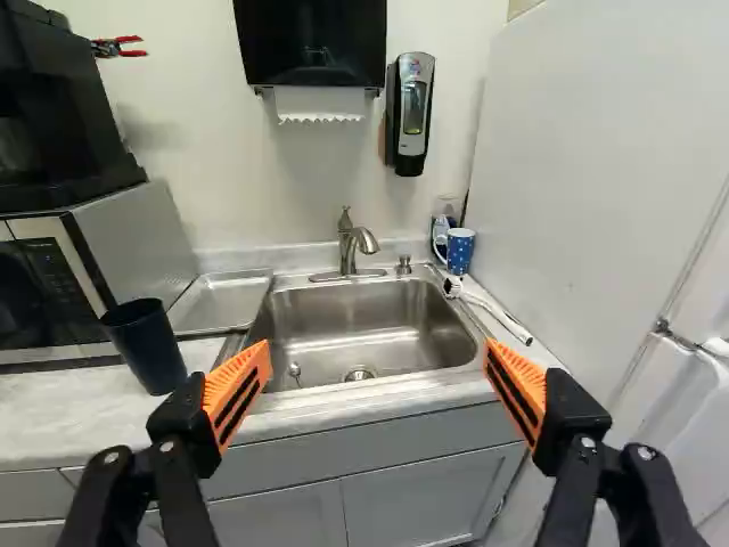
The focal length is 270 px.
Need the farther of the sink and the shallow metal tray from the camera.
sink
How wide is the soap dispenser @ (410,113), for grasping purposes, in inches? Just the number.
4.7
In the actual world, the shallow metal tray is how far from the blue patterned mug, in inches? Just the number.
27.2
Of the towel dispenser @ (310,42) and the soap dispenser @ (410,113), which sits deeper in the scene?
soap dispenser
